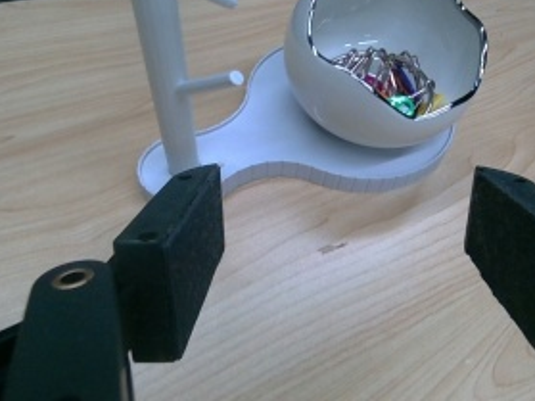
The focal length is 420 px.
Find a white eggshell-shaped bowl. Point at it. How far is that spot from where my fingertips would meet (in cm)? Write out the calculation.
Where the fingertips would meet: at (342, 198), depth: about 11.4 cm
White eggshell-shaped bowl: at (378, 2), depth: about 31.6 cm
Ahead = object depth - fingertip depth = 31.6 - 11.4 = 20.2 cm
Right of the fingertips: about 4.5 cm
Down from the fingertips: about -13.6 cm
Distance = sqrt(ahead^2 + right^2 + down^2) = sqrt(20.2^2 + 4.5^2 + (-13.6)^2) = 24.8 cm
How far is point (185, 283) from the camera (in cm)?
7.6
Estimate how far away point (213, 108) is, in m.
0.330
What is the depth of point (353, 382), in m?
0.216
